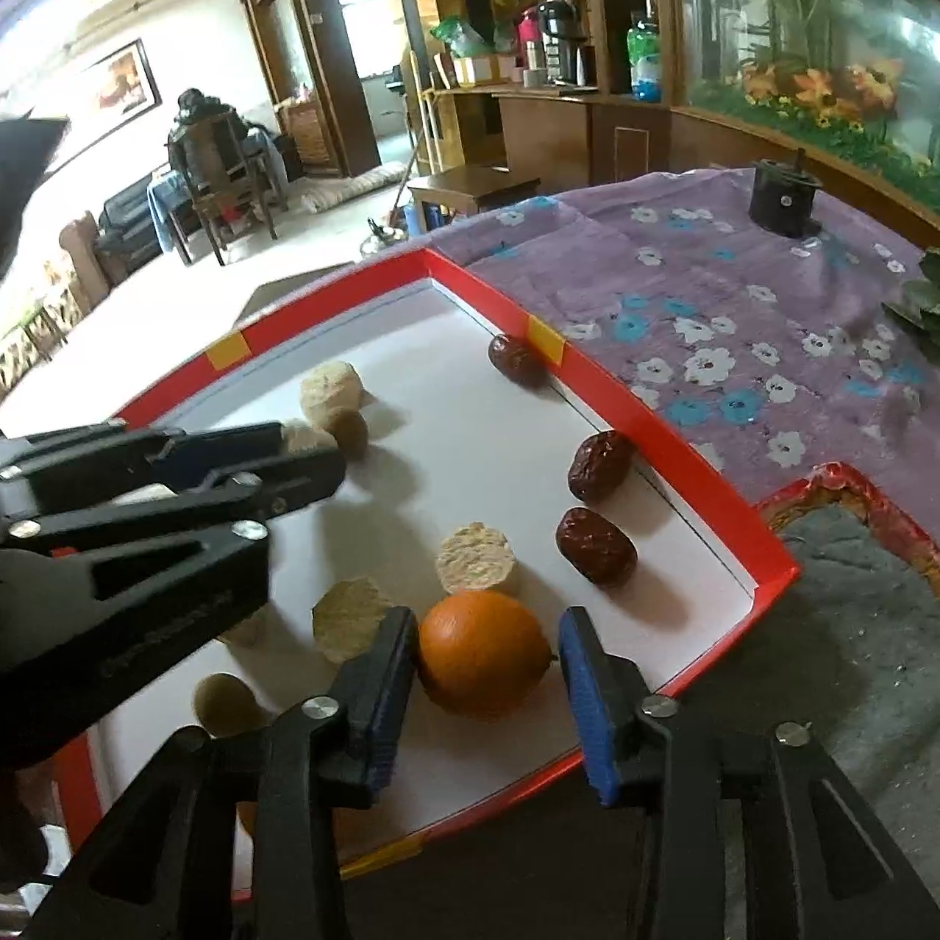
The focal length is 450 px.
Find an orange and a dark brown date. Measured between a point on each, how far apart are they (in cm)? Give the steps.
Orange: at (482, 646), depth ≈ 10.0 cm
Dark brown date: at (588, 540), depth ≈ 13.4 cm
Difference in the image plane ≈ 3.9 cm
Depth difference = 13.4 − 10.0 = 3.4 cm
Distance = √(difference in the image plane² + depth difference²) = √(3.9² + 3.4²) = 5.2 cm
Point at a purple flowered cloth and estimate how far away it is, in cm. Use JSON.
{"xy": [760, 343], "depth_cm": 20.3}
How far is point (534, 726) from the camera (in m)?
0.12
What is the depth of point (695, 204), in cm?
30.8
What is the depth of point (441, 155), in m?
1.57
